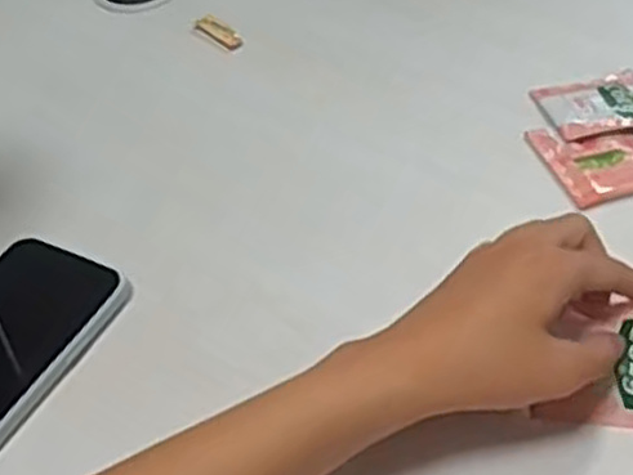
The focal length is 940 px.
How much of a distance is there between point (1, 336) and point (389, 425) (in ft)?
0.937

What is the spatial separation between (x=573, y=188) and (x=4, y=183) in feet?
1.154

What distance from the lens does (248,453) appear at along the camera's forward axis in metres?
0.388

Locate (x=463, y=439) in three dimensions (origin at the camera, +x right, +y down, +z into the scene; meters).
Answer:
(0.070, 0.097, 0.457)

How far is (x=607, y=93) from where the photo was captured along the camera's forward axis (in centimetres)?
62.8

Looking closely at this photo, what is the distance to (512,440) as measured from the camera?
0.458 meters

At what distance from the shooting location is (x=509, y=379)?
0.421 metres

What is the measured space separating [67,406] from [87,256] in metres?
0.102

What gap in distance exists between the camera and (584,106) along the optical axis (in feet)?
2.041

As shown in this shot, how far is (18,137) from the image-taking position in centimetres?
62.1

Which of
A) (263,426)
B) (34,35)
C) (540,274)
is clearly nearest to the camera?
(263,426)

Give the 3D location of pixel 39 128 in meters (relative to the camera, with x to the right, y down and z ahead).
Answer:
(-0.186, -0.074, 0.629)

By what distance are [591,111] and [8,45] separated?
415 millimetres

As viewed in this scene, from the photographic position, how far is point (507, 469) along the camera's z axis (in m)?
0.450

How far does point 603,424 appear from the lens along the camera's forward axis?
46.2 cm

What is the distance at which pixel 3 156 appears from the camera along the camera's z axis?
0.607 m

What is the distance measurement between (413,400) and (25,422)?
197mm

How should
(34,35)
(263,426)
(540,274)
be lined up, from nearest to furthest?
(263,426) → (540,274) → (34,35)

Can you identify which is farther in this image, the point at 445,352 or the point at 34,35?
the point at 34,35

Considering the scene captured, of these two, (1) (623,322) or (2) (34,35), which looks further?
(2) (34,35)

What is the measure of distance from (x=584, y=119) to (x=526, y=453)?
252 mm

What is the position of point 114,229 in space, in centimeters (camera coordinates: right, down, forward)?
(-12.2, -0.5, 56.9)
